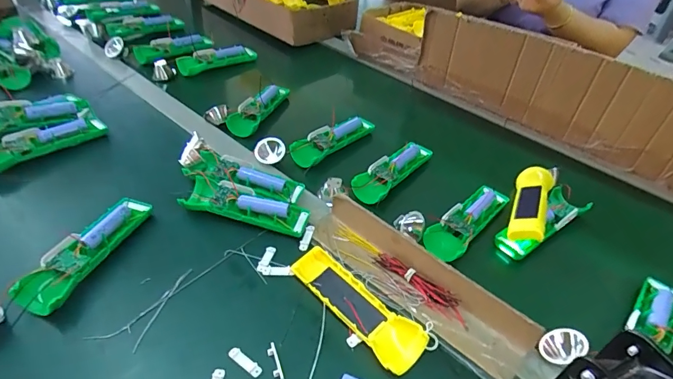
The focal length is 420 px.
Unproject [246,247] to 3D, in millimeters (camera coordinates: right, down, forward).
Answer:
(-112, 73, 518)

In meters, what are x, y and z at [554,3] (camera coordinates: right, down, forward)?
(0.490, -0.418, 0.939)

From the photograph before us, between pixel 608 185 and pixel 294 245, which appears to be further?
pixel 608 185

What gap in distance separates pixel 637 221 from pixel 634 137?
0.153 meters

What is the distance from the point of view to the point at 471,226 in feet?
1.799

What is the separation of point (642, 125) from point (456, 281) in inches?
18.39

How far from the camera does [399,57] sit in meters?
0.953

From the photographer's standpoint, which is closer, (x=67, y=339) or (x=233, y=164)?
(x=67, y=339)

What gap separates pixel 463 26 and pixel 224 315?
0.659 meters

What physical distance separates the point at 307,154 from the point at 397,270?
246 mm

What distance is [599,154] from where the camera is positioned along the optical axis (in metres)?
0.736

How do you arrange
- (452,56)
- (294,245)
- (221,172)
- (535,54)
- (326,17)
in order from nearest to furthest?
1. (294,245)
2. (221,172)
3. (535,54)
4. (452,56)
5. (326,17)

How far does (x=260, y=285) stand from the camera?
48.0 cm

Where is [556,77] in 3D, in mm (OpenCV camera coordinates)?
(383, -195, 726)

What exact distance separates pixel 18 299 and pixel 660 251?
0.928 m

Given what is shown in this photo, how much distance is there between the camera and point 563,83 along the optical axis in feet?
2.372

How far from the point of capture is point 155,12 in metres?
1.136

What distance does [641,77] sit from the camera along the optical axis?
0.645 metres

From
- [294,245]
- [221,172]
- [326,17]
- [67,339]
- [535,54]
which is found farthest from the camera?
[326,17]

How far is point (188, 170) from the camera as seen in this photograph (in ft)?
1.908

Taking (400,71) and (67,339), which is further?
(400,71)

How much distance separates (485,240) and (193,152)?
0.433 meters

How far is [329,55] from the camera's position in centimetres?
101.5
